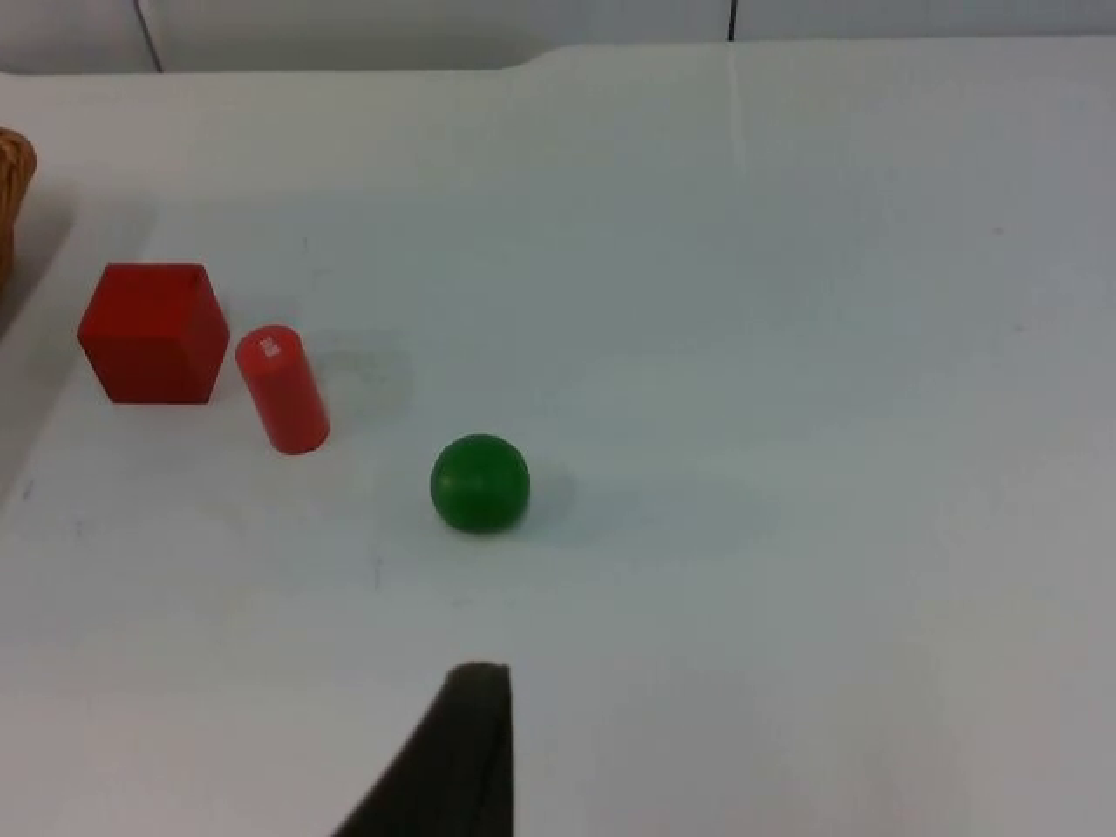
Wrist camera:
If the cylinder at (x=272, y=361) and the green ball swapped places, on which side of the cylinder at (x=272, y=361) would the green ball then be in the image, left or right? left
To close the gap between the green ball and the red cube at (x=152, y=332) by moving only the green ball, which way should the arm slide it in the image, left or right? left
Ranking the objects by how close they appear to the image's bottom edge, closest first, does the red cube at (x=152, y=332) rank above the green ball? no
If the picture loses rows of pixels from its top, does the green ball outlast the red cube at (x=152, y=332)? yes
